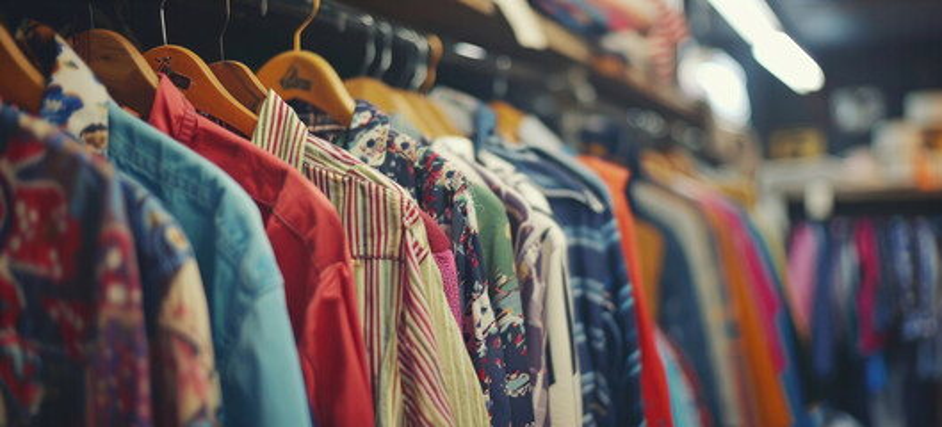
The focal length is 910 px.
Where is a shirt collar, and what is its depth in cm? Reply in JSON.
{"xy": [70, 89], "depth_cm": 99.4}
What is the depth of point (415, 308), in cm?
111.1
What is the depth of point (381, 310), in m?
1.123
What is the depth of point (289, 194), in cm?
105.3
